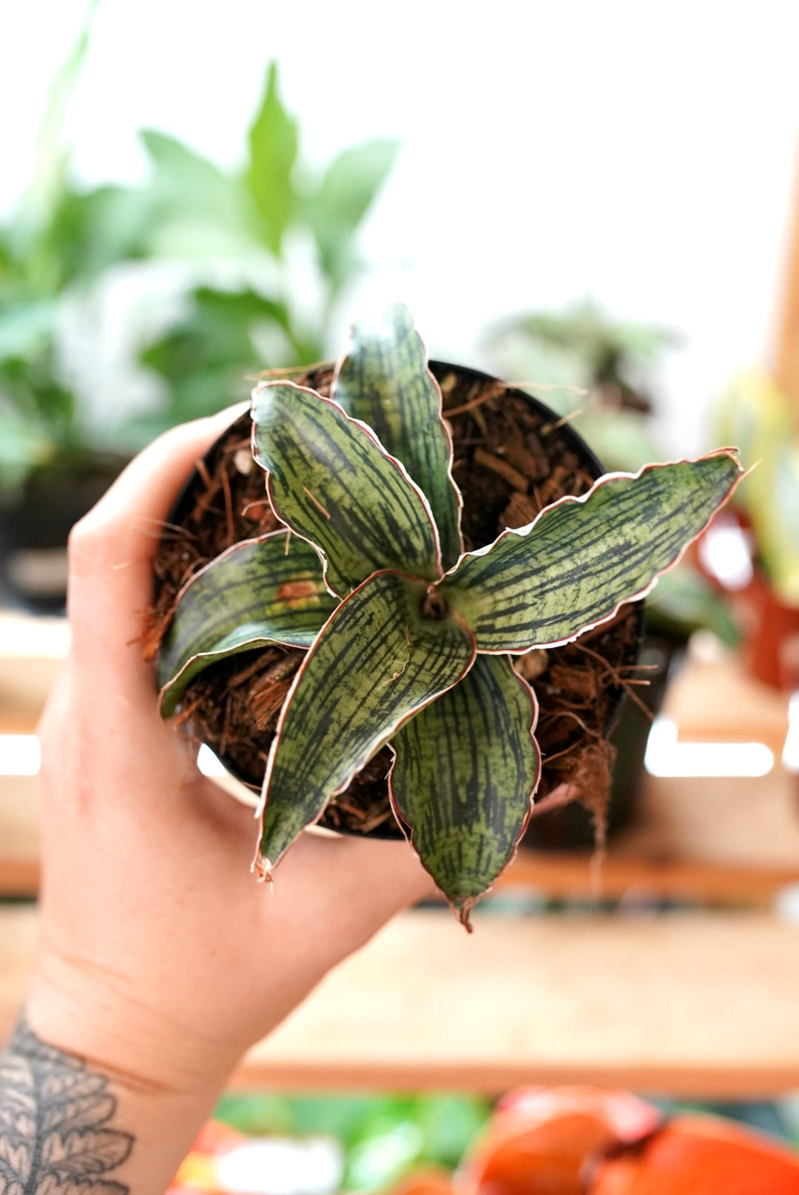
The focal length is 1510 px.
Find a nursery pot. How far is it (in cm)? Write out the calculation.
Pixel: (494, 500)
Edge pixels: (157, 566), (641, 626)
Span in the image = √((641 − 157)² + (626 − 566)²) = 488 px
Real span ≈ 10.7 cm
Depth = focal length × real span ÷ span in the image = 1510 × 10.7 ÷ 488 = 33.1 cm
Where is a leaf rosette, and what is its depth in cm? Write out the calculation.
Pixel: (416, 605)
Edge pixels: (263, 877), (407, 313)
Span in the image = √((407 − 263)² + (877 − 313)²) = 582 px
Real span ≈ 11.1 cm
Depth = focal length × real span ÷ span in the image = 1510 × 11.1 ÷ 582 = 28.8 cm
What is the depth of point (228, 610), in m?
0.302
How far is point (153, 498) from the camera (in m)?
0.345
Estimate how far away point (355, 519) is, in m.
0.291
